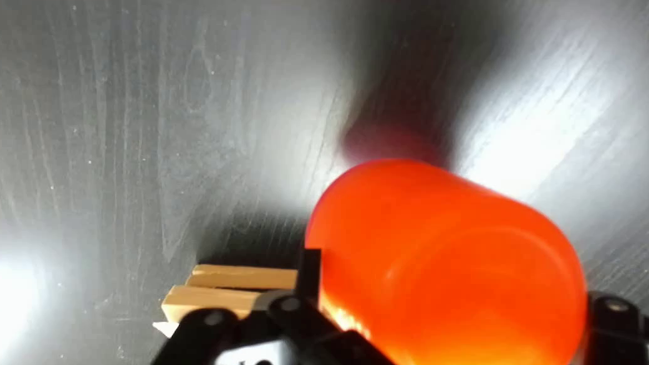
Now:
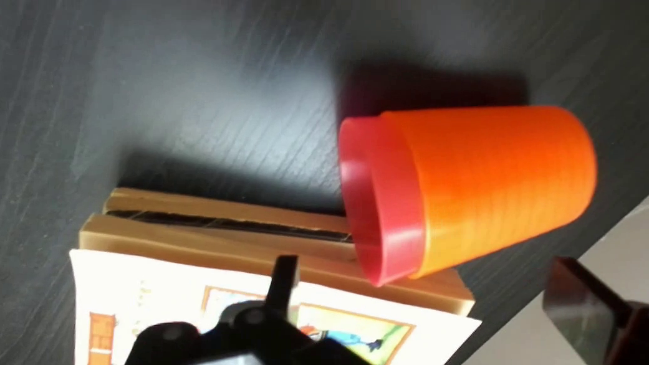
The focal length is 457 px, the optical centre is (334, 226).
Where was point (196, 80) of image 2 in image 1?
[233, 182]
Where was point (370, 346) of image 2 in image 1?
out of view
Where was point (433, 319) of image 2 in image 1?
out of view
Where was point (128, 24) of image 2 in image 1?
[175, 151]
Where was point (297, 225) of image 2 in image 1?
hidden
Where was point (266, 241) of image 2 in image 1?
hidden
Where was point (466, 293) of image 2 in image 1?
hidden
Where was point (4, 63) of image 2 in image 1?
[104, 190]
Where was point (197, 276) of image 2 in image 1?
hidden
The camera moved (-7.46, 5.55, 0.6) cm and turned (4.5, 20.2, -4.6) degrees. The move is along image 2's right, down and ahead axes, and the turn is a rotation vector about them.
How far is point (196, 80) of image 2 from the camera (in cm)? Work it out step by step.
In image 1: (233, 182)
Lens distortion: small
Corrected for the turn = (233, 182) rotated by (-4.5, -20.2, 4.6) degrees = (46, 198)
Disparity in x = 46 − 196 = -150 px
Pixels from centre = 46 − 334 = -288 px
Depth = (focal length × move right − pixels from centre × move ahead) / disparity = (457 × (-7.46) − (-288) × 0.6) / (-150) = (-3409.22 − (-172.8)) / (-150) = -3236.42 / (-150) = 21.6 cm
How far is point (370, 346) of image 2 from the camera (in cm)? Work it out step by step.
In image 1: out of view, so can't triangulate
Depth ≈ 24.9 cm
